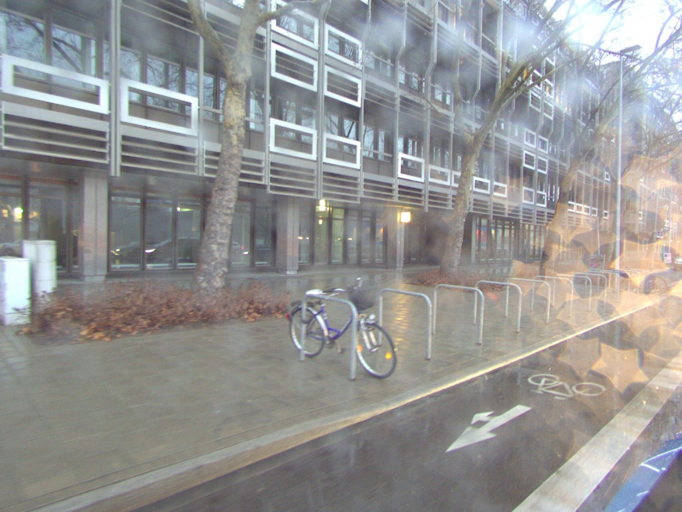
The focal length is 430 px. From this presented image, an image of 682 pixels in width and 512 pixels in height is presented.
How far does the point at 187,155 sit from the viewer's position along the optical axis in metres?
13.4

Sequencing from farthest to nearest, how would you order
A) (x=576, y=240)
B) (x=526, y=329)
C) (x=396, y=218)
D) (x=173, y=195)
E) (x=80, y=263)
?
1. (x=576, y=240)
2. (x=396, y=218)
3. (x=173, y=195)
4. (x=80, y=263)
5. (x=526, y=329)

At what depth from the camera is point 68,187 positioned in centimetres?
1365

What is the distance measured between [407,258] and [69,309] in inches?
939

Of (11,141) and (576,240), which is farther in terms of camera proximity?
(576,240)

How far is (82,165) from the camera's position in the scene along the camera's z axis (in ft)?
37.2

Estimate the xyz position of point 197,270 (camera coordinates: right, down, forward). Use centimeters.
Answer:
(-294, 29, 860)

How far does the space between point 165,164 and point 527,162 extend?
26.1 meters

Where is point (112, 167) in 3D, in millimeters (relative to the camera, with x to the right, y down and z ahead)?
(-5893, -2195, 10650)

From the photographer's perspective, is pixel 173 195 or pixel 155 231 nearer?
pixel 173 195

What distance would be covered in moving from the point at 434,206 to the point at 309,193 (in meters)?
10.4

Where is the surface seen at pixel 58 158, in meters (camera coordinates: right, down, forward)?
(-7.40, -2.47, 10.73)

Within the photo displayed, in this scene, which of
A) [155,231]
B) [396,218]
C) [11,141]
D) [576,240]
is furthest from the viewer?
[576,240]

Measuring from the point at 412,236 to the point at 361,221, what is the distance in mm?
7532

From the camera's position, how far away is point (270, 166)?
14.6 m

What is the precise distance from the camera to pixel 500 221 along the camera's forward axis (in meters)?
32.6

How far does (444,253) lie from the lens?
53.2 ft

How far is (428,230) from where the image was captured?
2985 cm

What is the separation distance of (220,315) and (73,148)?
7.17m

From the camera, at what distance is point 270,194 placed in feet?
59.6

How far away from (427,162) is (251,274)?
10752 mm

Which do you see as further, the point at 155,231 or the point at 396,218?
the point at 155,231

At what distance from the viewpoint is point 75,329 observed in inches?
225
